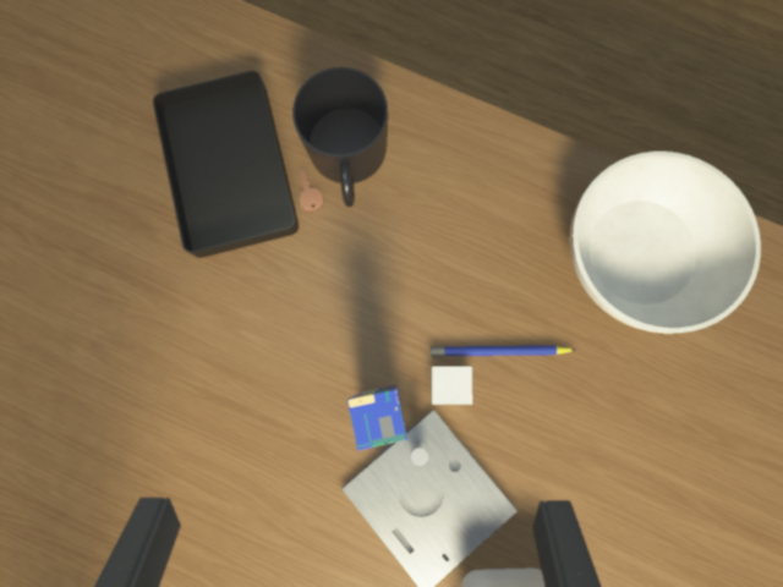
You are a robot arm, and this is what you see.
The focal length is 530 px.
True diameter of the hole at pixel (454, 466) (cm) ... 1.2
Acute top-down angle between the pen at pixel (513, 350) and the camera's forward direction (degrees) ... 87
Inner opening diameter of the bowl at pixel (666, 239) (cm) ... 16.7
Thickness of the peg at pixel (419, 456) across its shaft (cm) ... 1.5
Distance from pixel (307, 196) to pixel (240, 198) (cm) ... 7.2
